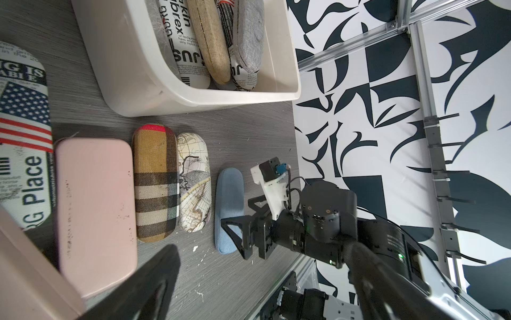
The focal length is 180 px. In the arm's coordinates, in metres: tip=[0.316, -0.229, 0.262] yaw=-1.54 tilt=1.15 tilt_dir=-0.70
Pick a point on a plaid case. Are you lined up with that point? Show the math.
Plaid case: at (155, 163)
Going straight down, the gripper lands at: (112, 230)
Offset right in the image ≈ 0.030 m
Offset up in the image ≈ 0.079 m
Image right, in the arm's axes = (cos(yaw), sin(yaw)) = (cos(-1.54), sin(-1.54)) = (0.031, -1.000)
Image up, in the arm's axes = (-sin(yaw), cos(yaw)) = (1.000, 0.031)
Move = offset right · image right + offset up · image up = 0.030 · (0.031, -1.000) + 0.079 · (1.000, 0.031) = (0.080, -0.028) m
New position = tip + move = (0.316, -0.229) + (0.080, -0.028) = (0.396, -0.257) m
Length of the move = √(0.080² + (-0.028)²) = 0.085 m
Lined up (within 0.02 m)? 0.085 ≥ 0.02, so no
